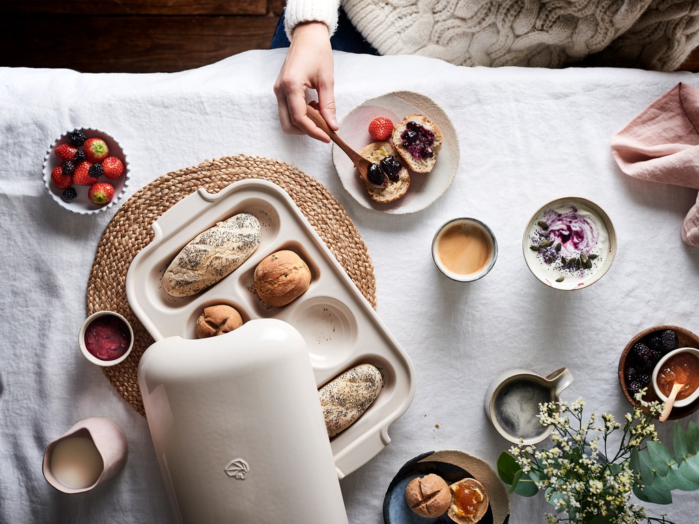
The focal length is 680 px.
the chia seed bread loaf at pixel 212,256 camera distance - 88.6cm
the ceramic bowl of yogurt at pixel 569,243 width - 12.6cm
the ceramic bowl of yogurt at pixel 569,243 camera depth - 90.5cm
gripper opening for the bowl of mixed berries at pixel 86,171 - 11.6cm
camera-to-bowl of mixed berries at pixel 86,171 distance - 91.1cm
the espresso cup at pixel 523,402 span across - 10.6cm
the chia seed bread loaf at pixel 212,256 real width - 6.6cm
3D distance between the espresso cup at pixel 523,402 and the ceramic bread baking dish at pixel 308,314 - 31.7cm
